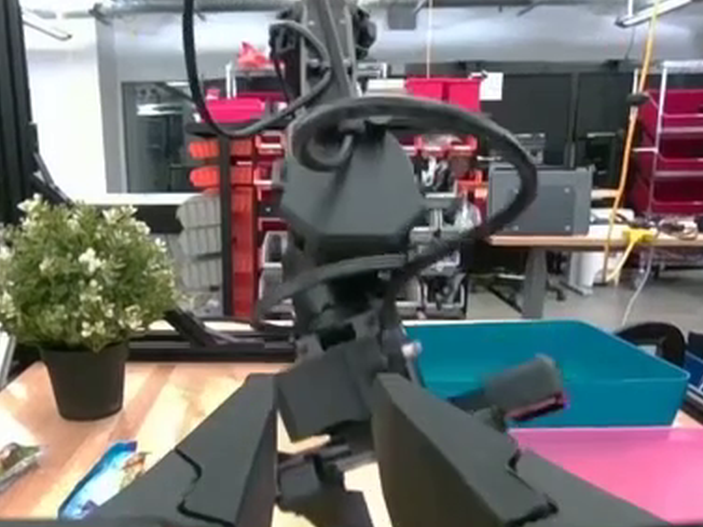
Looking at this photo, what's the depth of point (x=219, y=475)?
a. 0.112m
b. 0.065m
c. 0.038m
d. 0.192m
b
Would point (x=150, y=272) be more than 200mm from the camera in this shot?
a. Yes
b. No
a
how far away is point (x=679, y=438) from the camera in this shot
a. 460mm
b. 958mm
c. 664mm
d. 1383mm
a
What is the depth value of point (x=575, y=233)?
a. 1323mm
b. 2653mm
b
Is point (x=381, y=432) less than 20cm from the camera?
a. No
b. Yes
b
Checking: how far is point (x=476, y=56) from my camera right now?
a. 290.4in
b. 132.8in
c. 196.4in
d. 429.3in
c
